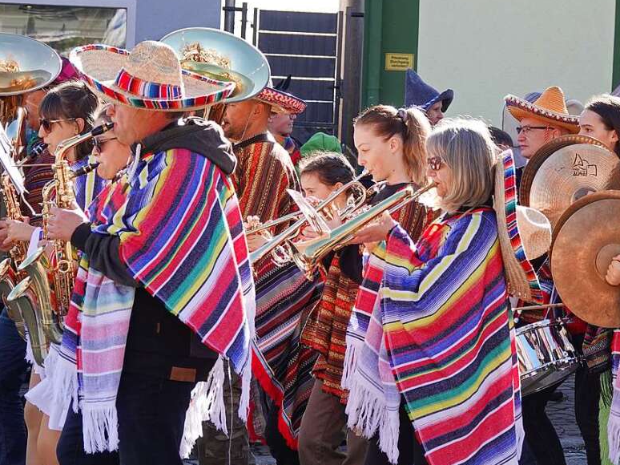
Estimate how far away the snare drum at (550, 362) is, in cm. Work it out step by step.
Opposite edges: (545, 319), (545, 389)
Actual size: about 24.6 cm
Size in the image = 389 - 319 = 70 px
Focal length: about 2630 px
Distance = focal length * actual size / size in the image = 2630 * 24.6 / 70 = 924.3 cm
